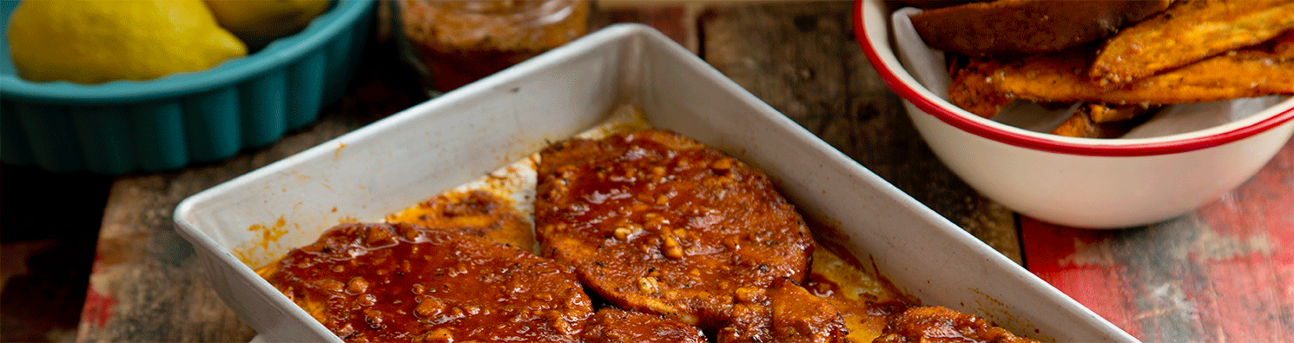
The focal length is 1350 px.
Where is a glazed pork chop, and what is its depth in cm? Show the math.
Position in the image: (667, 224)
Endpoints: (540, 190), (807, 263)
Size in pixels = √((807 - 540)² + (263 - 190)²) = 277 px
Physical size ≈ 10.5 cm
Depth = focal length · physical size / size in pixels = 1350 · 10.5 / 277 = 51.2 cm
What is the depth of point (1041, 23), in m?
0.481
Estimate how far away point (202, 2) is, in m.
0.589
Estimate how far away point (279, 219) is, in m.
0.515
